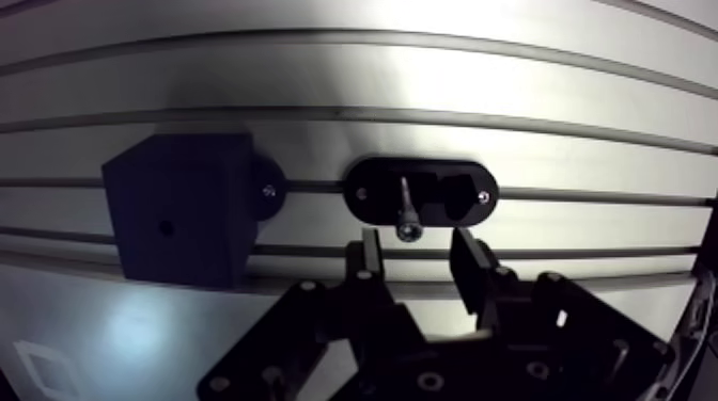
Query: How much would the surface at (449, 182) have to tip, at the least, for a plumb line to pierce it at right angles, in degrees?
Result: 2
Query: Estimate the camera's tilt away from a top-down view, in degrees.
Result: 22
